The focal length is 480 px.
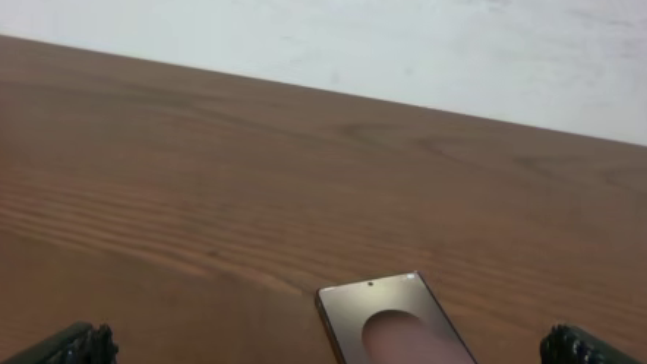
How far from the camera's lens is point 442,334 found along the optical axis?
0.29 metres

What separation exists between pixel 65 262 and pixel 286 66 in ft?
1.21

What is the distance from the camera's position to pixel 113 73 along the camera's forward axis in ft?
1.88

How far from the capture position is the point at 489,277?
354 mm

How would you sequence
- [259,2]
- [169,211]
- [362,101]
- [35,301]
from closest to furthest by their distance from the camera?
[35,301] → [169,211] → [259,2] → [362,101]

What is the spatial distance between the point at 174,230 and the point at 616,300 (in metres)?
0.33

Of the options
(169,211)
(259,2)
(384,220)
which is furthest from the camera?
(259,2)

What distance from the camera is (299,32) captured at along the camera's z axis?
0.57 metres

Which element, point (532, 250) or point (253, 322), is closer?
point (253, 322)

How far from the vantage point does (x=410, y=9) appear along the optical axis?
1.786 feet

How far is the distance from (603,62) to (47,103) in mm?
617

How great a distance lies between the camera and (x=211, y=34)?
588mm

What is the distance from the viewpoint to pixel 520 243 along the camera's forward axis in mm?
394

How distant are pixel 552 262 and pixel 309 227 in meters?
0.20

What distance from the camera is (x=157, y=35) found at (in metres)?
0.60

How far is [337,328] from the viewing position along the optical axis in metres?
0.29

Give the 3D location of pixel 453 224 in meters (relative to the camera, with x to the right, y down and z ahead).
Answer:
(0.111, 0.036, 0.406)

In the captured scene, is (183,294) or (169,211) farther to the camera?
(169,211)

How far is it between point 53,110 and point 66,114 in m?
0.02

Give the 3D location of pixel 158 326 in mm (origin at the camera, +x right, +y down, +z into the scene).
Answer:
(-98, 86, 283)

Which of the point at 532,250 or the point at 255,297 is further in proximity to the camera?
the point at 532,250

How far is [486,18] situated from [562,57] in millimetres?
104

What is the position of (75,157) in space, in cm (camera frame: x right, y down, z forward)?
(-21.7, -2.2, 41.7)
